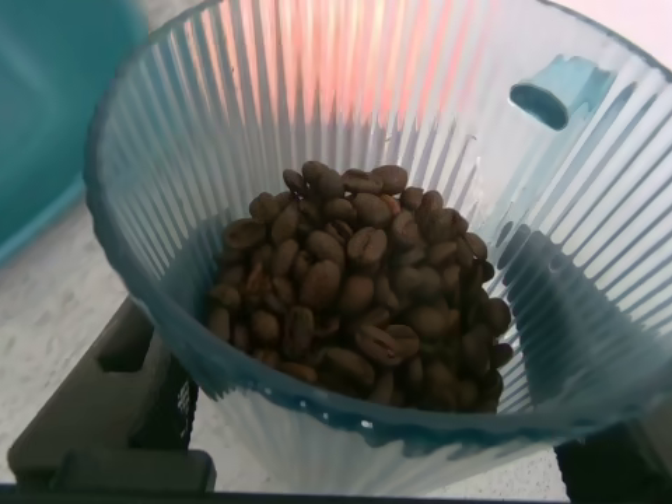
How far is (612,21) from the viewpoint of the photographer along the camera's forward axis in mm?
401

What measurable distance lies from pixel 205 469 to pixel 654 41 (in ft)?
1.626

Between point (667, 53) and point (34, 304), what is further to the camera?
point (667, 53)

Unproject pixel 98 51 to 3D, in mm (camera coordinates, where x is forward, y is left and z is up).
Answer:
(218, 116, 98)

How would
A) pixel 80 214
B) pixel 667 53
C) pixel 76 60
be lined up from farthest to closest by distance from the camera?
pixel 667 53
pixel 80 214
pixel 76 60

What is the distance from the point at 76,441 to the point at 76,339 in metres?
0.213

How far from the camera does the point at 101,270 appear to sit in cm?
25.9

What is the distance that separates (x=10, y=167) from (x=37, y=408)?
0.128 meters

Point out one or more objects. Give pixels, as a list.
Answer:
- translucent blue-green ribbed cup (412, 240)

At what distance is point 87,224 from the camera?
25.6cm

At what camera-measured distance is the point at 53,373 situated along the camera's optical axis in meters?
0.240

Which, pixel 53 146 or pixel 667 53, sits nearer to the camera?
pixel 53 146

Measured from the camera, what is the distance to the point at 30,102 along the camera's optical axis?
242 mm

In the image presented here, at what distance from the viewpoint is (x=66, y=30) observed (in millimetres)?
221

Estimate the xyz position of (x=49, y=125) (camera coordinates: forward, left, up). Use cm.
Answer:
(24.4, 15.7, 6.9)

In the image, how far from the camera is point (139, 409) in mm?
71

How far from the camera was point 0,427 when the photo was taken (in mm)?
224

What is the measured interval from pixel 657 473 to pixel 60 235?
27.3cm
